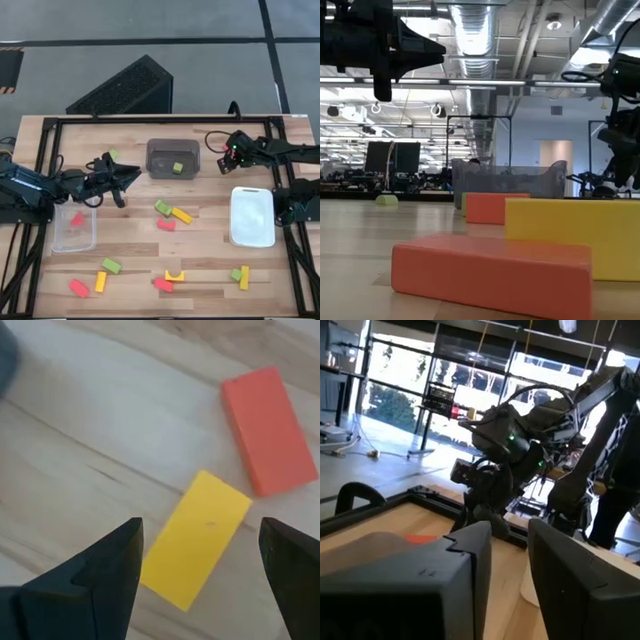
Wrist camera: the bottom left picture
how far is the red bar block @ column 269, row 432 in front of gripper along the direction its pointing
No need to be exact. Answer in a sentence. The axial distance from the jaws to the red bar block @ column 269, row 432 is 4cm.
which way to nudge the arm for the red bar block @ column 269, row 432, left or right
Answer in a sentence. Relative to the end effector, the red bar block @ column 269, row 432 falls on the right.
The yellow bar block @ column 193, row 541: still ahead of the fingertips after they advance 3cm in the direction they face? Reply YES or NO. NO
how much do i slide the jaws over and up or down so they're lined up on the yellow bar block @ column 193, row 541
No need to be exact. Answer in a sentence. Pointing the fingers straight at the yellow bar block @ column 193, row 541 calls for a shift of 0cm left and 2cm down.
